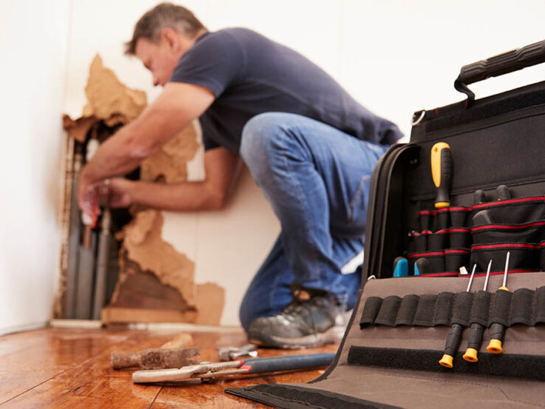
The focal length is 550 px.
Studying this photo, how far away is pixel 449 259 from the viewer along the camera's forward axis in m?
1.06

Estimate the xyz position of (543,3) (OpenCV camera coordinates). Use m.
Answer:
(0.99, -0.74, 2.01)

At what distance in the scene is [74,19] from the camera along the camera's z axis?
8.29 feet

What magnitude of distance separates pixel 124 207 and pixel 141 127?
51 cm

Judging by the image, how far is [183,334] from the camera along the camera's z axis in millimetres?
1580

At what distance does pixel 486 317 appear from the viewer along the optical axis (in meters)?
0.82

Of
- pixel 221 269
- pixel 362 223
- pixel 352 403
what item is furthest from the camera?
pixel 221 269

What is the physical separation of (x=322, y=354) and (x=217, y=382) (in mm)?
314

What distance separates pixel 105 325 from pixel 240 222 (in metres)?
0.73

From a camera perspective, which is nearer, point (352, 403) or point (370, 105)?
point (352, 403)

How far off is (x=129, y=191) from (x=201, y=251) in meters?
0.40

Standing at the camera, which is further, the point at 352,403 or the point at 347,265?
the point at 347,265

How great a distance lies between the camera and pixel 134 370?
1181mm

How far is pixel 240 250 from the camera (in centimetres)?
241

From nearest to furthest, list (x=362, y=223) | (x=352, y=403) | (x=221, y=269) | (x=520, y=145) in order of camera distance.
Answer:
(x=352, y=403) → (x=520, y=145) → (x=362, y=223) → (x=221, y=269)

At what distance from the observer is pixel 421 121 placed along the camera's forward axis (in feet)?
3.99

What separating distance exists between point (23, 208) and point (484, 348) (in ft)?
5.81

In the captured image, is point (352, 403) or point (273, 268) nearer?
point (352, 403)

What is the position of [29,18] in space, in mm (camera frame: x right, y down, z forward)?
(-902, -691, 2047)

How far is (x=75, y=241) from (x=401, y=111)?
5.01 feet

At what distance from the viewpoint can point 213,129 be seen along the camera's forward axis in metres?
2.24

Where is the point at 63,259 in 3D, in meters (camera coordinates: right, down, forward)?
(-0.93, 0.24, 2.44)

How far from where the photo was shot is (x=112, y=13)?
251cm
